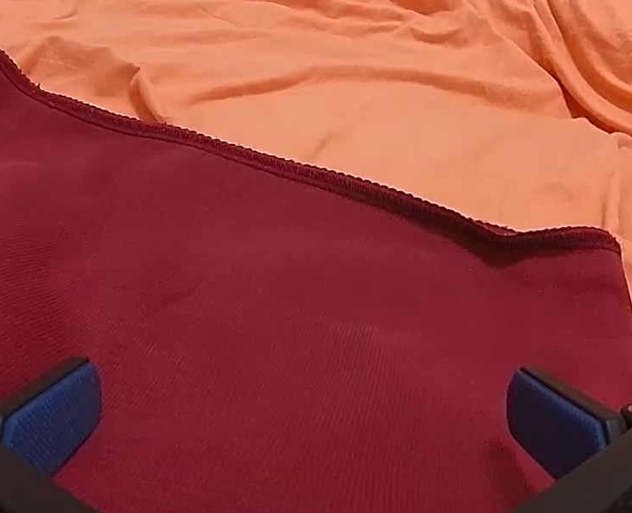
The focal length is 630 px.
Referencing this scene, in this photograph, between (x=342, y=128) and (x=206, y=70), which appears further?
(x=206, y=70)

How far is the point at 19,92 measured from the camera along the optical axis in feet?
1.10

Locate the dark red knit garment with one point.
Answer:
(144,273)

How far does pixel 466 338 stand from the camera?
0.800ft

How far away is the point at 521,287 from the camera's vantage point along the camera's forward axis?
11.42 inches

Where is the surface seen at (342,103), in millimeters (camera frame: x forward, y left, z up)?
(517, -22, 126)

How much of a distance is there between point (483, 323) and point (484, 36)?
616 millimetres

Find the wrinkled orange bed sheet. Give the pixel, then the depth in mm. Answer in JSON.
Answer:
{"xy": [297, 34], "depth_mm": 681}

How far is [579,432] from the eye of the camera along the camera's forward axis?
107 mm

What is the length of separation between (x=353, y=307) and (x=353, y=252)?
44 mm

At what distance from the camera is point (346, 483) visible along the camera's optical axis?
0.546 ft

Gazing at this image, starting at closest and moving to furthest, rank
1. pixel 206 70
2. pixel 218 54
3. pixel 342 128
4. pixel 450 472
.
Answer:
pixel 450 472 < pixel 342 128 < pixel 206 70 < pixel 218 54

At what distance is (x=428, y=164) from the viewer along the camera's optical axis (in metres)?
0.44

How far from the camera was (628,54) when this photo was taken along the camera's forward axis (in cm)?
70.2

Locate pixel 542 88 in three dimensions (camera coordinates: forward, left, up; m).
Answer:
(0.705, -0.270, 0.196)

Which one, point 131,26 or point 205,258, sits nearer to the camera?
point 205,258

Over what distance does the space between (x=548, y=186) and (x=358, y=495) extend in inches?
13.44

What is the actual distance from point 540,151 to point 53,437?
485 mm

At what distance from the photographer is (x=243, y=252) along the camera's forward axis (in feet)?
0.84
